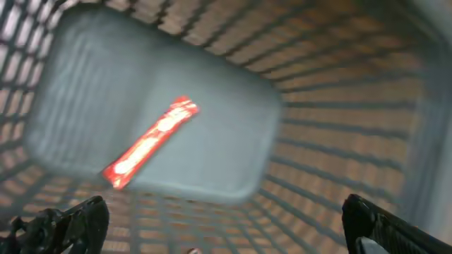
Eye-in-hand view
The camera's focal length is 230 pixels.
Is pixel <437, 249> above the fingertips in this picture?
no
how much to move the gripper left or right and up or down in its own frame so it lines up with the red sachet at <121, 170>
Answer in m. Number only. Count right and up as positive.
(-0.147, -0.123)
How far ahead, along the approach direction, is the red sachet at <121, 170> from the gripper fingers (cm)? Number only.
19.0
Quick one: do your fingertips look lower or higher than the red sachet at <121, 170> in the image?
lower
